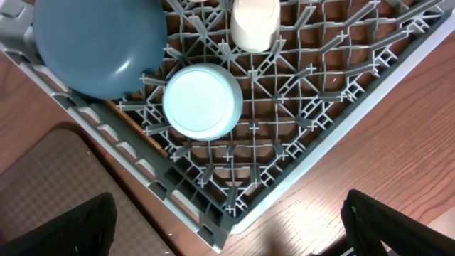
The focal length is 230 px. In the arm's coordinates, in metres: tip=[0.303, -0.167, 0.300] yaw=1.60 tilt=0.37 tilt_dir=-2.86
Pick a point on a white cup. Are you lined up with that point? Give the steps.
White cup: pixel (254, 18)
Where the gripper would land: (243, 135)
Error right in the picture ≈ 0.016 m
Error up in the picture ≈ 0.155 m
Picture right, in the arm's axes = (cos(yaw), sin(yaw)) = (cos(1.60), sin(1.60)) = (-0.029, 1.000)
Picture up, in the arm's axes = (-sin(yaw), cos(yaw)) = (-1.000, -0.029)
Move = error right × picture right + error up × picture up = 0.016 × (-0.029, 1.000) + 0.155 × (-1.000, -0.029) = (-0.155, 0.012) m
Target = tip + move = (0.303, -0.167) + (-0.155, 0.012) = (0.148, -0.155) m
Distance to move = √((-0.155)² + 0.012²) = 0.155 m
Lined up (within 0.02 m)? 0.155 ≥ 0.02, so no
